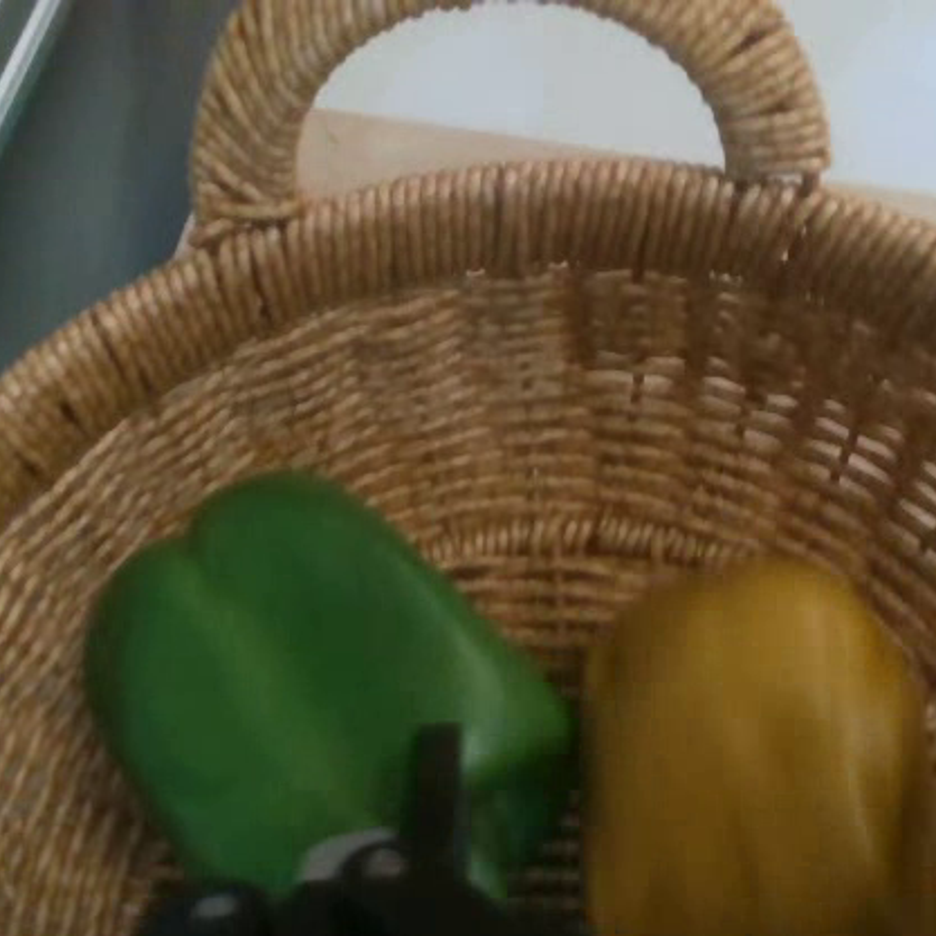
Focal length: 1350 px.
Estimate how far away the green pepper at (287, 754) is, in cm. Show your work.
Actual size ≈ 6.4 cm
Edge pixels: (184, 861), (452, 586)
Apparent size = √((452 - 184)² + (861 - 586)²) = 384 px
Depth = focal length × actual size / apparent size = 1350 × 6.4 / 384 = 22.5 cm
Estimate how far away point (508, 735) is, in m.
0.23
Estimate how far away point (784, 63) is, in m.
0.22
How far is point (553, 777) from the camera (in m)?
0.23
